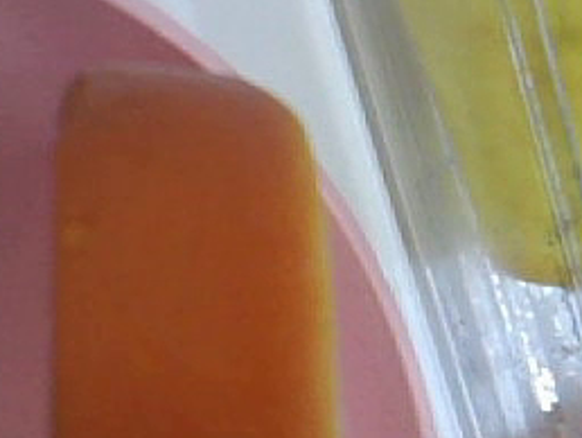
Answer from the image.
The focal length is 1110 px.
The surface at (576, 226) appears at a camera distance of 0.206 meters.
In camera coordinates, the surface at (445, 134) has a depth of 0.230 meters.
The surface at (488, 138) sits 0.219 meters from the camera.
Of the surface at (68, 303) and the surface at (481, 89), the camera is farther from the surface at (481, 89).
